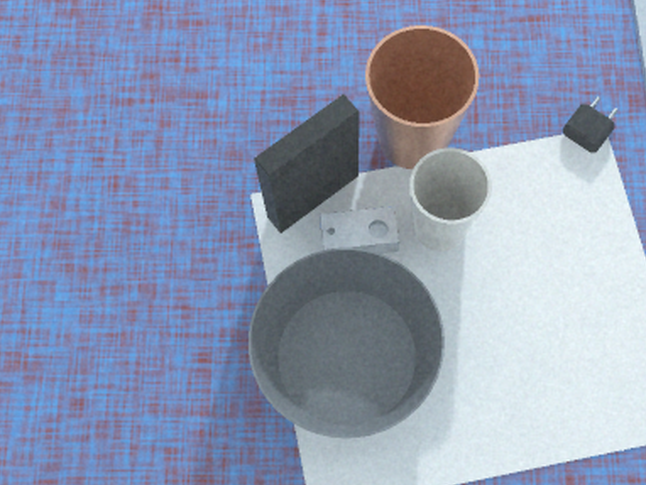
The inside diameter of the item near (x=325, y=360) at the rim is 151 millimetres.
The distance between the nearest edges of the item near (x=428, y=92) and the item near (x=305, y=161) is 18 millimetres.
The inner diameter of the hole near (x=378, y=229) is 17 millimetres.
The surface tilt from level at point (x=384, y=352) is 0 deg.
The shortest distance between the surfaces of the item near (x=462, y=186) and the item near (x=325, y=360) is 39 millimetres.
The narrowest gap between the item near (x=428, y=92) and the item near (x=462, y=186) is 14 millimetres.
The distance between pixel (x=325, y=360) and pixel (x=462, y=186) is 188 millimetres.
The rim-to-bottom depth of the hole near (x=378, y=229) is 9 millimetres.
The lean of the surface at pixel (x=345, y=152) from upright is 0 deg.
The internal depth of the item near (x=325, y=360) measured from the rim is 58 millimetres.
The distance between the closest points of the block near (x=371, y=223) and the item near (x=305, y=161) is 14 millimetres.
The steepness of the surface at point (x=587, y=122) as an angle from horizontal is 1 deg.
